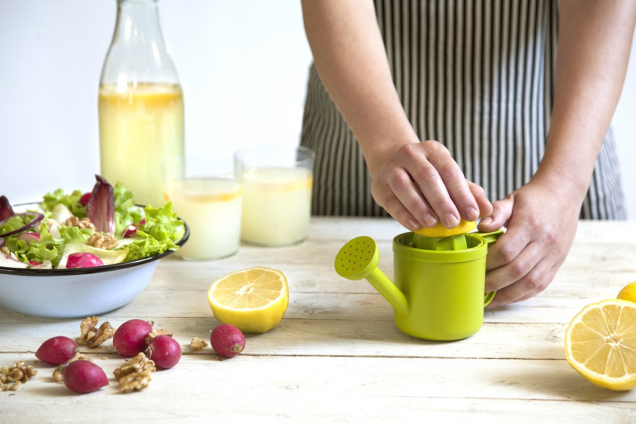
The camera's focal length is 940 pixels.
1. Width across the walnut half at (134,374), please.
2.4 centimeters
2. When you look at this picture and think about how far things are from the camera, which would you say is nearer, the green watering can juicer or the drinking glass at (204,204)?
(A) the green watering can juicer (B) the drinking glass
A
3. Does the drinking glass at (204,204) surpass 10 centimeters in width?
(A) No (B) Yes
A
